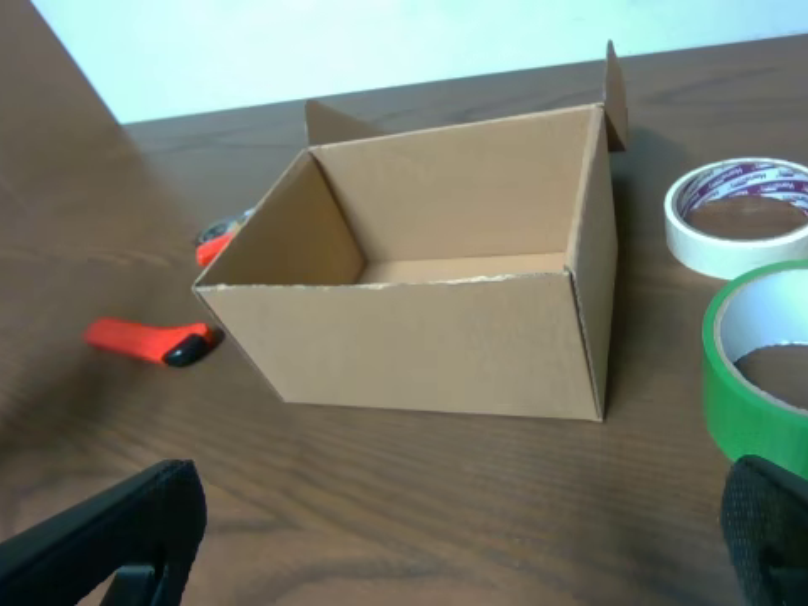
(1) Left or right of the gripper: the red utility knife @ x=174, y=345?
Options: left | right
Solution: left
(2) Suppose you drive the end effector forward by 25 inches. Would you still come up short of the red utility knife @ x=174, y=345?
Options: No | Yes
Solution: No
